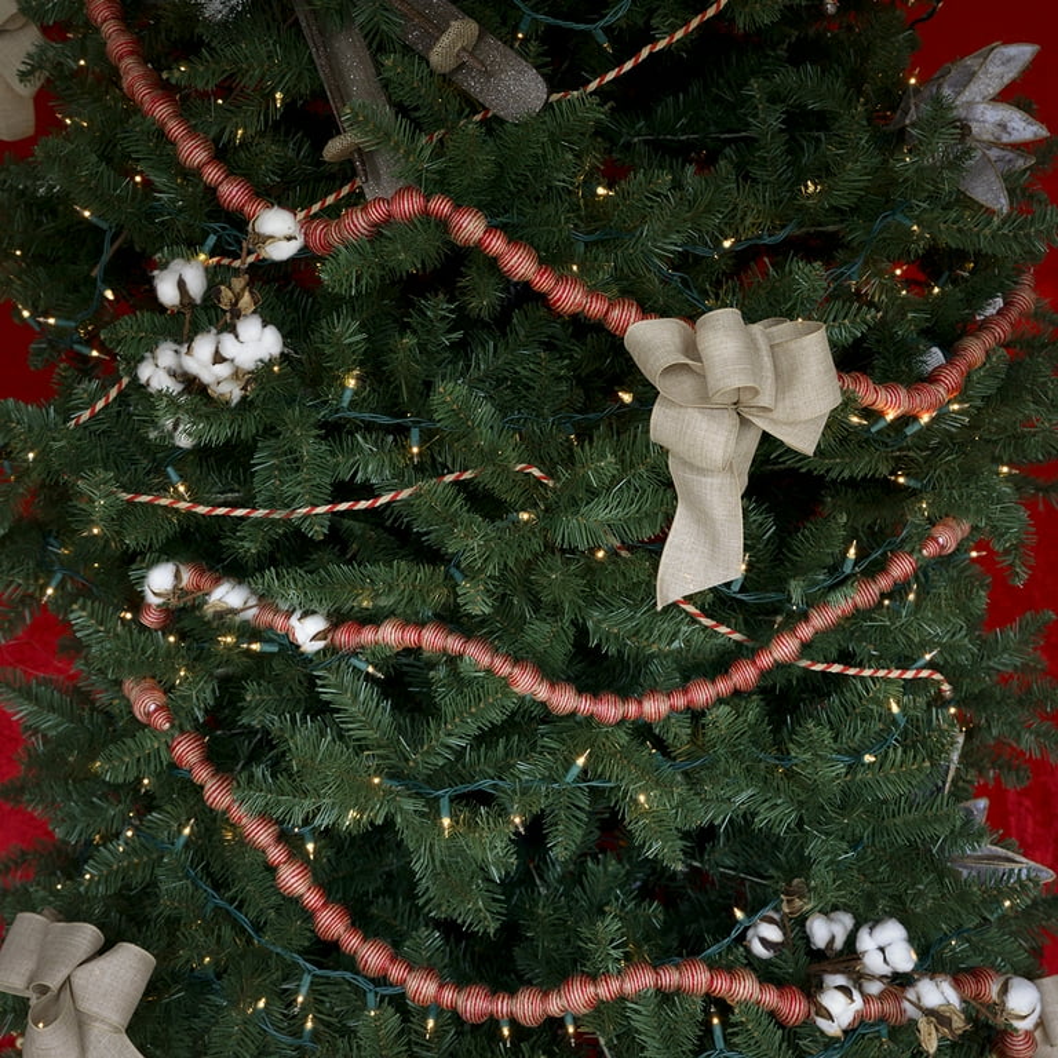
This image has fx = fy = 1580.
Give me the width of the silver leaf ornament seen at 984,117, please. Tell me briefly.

For the silver leaf ornament seen at 984,117, the width is 0.16m.

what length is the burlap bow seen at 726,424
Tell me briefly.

The actual length of the burlap bow seen at 726,424 is close to 0.26m.

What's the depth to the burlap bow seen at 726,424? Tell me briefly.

The estimated depth of the burlap bow seen at 726,424 from the camera is 1.42m.

